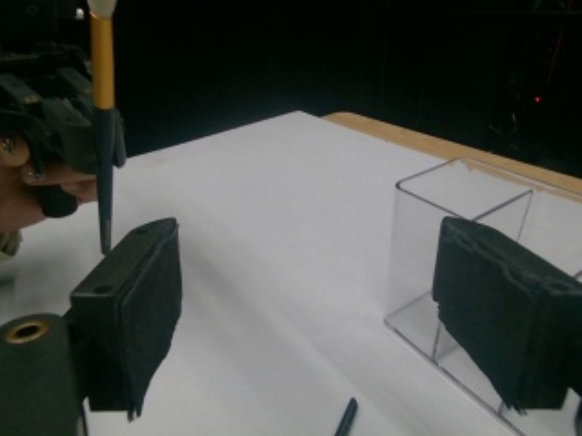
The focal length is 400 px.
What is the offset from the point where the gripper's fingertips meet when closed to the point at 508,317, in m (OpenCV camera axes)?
(0.038, 0.010, -0.035)

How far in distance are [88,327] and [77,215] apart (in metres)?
0.392

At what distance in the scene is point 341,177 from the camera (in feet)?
1.491

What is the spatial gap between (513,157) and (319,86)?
1.099m

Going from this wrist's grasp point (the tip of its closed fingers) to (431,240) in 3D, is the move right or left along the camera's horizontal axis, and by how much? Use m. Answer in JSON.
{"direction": "right", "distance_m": 0.068}

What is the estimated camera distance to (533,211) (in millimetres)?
213

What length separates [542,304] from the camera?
0.226ft

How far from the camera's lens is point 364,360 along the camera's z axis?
238 millimetres

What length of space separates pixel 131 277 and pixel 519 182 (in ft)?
0.701

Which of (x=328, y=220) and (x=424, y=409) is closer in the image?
(x=424, y=409)

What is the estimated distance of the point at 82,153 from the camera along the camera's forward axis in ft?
0.531

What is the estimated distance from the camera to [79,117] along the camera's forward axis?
16.2 cm

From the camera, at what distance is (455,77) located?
4.842 feet

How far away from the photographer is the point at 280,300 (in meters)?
0.285

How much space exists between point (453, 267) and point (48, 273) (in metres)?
0.334

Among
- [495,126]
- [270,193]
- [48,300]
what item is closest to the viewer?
[48,300]

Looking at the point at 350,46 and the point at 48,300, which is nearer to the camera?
the point at 48,300

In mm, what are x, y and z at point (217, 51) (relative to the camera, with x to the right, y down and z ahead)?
(-193, -435, 1022)

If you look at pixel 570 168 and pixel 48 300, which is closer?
pixel 48 300

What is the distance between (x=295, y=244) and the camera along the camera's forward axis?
1.128 feet

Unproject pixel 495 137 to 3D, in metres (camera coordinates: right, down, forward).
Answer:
(0.886, -0.351, 1.753)

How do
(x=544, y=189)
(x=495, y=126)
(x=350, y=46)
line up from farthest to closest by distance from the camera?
(x=495, y=126) > (x=350, y=46) > (x=544, y=189)

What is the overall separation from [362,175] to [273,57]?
82.8 centimetres

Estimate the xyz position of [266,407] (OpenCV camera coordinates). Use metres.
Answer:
(-0.014, 0.103, 0.213)

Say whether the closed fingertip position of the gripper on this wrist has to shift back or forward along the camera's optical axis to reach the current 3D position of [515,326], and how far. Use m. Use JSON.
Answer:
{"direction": "back", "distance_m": 0.038}

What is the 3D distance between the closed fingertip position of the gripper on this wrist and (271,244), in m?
0.234

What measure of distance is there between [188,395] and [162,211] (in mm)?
225
